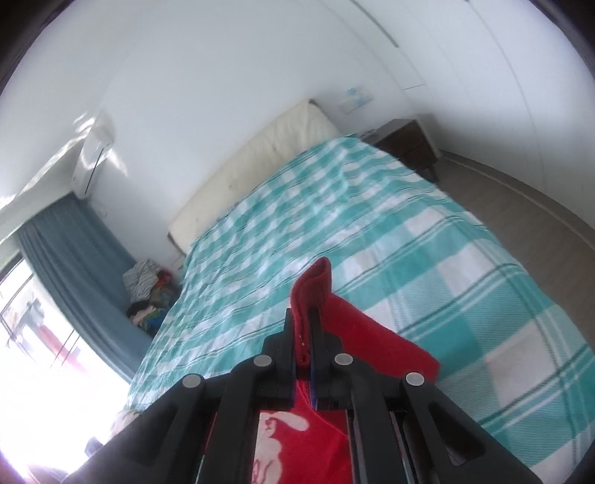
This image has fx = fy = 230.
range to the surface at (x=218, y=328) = 773 mm
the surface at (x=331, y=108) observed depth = 1386 mm
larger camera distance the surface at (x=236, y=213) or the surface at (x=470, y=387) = the surface at (x=236, y=213)
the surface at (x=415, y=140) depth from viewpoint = 1157 mm
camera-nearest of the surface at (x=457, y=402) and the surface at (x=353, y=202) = the surface at (x=457, y=402)
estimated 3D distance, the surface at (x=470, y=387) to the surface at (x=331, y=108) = 1711 mm
